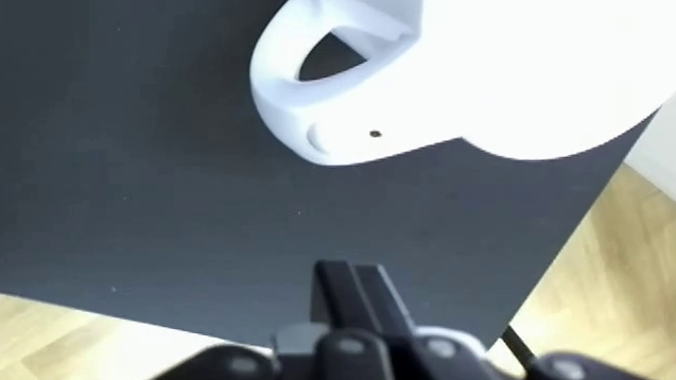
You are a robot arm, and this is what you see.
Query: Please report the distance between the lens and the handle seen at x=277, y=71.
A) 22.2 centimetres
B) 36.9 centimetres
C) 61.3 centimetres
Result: B
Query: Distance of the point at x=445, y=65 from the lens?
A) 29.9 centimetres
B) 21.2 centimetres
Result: A
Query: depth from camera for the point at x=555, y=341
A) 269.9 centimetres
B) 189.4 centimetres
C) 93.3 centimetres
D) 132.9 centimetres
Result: B
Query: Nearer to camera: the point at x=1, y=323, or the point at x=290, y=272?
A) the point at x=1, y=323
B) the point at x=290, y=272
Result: B
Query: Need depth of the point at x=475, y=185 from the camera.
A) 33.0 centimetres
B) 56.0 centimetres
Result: B
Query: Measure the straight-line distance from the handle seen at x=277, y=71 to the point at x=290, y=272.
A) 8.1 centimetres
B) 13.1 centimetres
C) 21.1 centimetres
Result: C
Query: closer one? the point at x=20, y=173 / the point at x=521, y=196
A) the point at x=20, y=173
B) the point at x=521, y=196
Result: A
